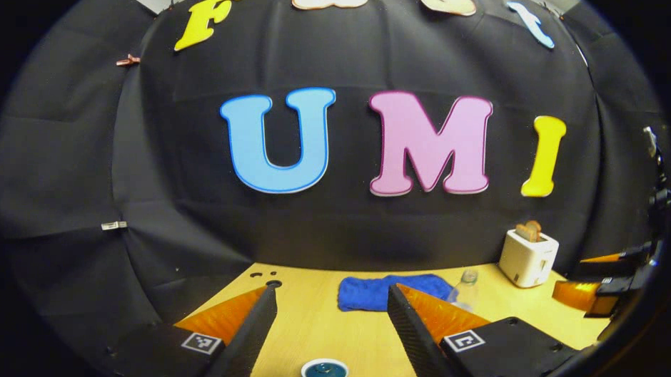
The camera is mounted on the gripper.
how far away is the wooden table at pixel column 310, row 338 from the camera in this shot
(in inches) roughly 16 in
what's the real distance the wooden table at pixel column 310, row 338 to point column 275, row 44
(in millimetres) roughly 880 mm
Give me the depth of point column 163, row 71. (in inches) roughly 21 in
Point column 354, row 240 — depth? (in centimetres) roughly 68 cm
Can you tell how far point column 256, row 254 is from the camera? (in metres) roughly 0.76 m
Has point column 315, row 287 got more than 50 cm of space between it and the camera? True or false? true
